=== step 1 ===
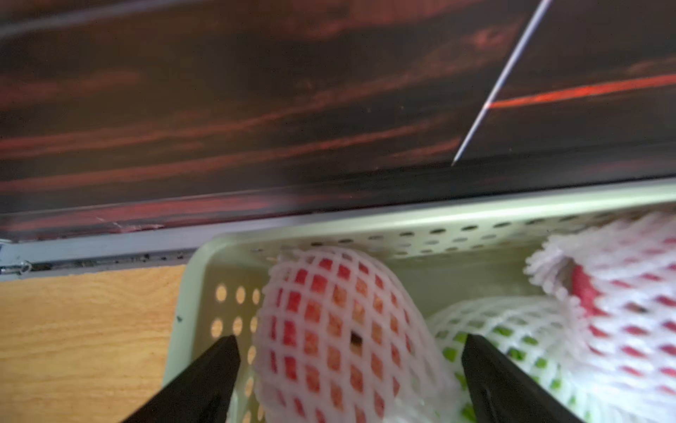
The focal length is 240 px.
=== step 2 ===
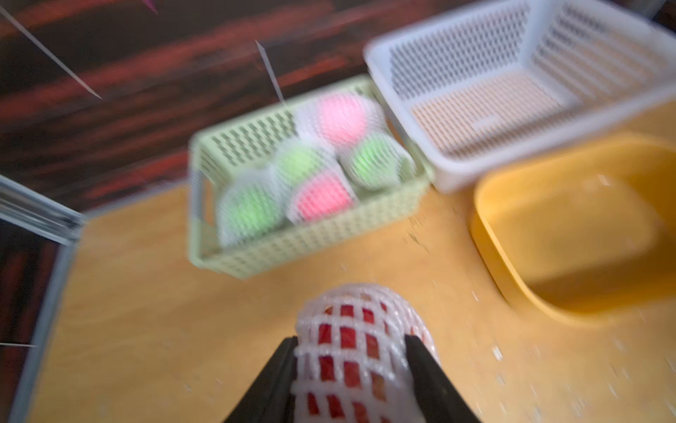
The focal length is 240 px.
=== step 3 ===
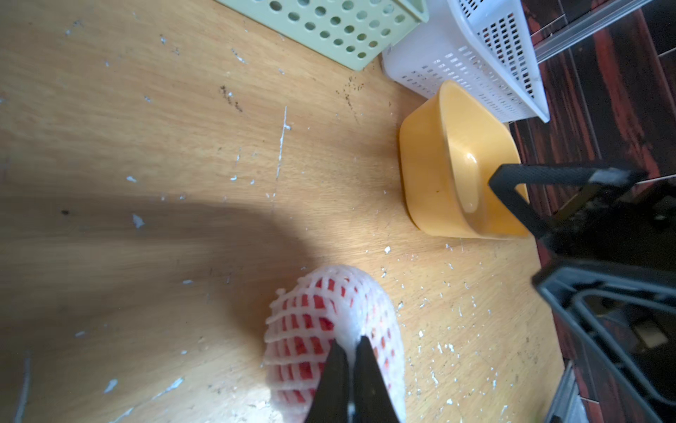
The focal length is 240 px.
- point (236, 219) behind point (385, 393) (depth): 90 millimetres
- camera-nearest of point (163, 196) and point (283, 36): point (163, 196)
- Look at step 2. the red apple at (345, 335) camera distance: 80 millimetres
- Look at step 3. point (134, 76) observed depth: 132 millimetres
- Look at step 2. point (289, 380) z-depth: 78 millimetres
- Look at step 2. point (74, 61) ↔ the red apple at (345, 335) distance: 418 millimetres
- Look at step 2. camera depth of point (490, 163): 246 millimetres
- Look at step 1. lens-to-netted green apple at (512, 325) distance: 108 millimetres
